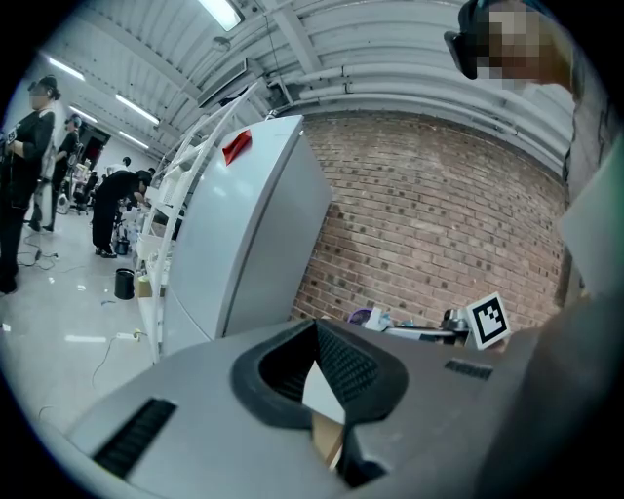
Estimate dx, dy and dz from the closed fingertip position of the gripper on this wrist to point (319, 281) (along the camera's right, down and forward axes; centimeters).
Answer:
(3.0, 14.6, 79.5)

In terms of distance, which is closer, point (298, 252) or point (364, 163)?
point (298, 252)

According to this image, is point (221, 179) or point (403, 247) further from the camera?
point (403, 247)

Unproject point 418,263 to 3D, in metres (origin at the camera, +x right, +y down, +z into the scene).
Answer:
(0.583, 0.080, 0.714)

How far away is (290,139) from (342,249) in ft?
2.11

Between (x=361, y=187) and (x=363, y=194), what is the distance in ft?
0.18

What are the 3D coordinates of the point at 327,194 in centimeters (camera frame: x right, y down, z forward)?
(8.1, -32.0, 82.8)

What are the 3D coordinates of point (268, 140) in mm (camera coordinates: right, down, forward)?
(-159, -386, 444)

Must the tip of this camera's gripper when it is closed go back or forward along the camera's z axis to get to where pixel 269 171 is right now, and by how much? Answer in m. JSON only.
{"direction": "forward", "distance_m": 0.301}

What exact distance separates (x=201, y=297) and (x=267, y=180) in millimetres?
446

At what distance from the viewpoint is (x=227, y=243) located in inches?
16.31

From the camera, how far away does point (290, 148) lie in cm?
44.5

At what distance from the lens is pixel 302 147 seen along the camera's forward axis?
507 mm

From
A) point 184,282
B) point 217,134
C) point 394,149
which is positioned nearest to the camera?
point 184,282

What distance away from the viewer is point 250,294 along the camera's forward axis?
50.2 centimetres

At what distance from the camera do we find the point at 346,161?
3.269 feet

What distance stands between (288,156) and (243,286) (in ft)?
1.54

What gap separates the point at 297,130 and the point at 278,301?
73.9 centimetres

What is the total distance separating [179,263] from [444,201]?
1445mm

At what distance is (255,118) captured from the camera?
82.4 centimetres

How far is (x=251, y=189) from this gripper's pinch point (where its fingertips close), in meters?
0.44

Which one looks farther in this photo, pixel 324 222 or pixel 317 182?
pixel 324 222

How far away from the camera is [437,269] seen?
0.67m

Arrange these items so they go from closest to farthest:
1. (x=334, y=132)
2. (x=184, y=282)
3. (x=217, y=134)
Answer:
(x=184, y=282)
(x=217, y=134)
(x=334, y=132)

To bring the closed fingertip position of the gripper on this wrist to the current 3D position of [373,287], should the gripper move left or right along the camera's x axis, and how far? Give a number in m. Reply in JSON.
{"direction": "right", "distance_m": 0.332}

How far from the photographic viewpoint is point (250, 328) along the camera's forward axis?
0.55m

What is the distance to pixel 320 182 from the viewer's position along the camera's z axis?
0.71 meters
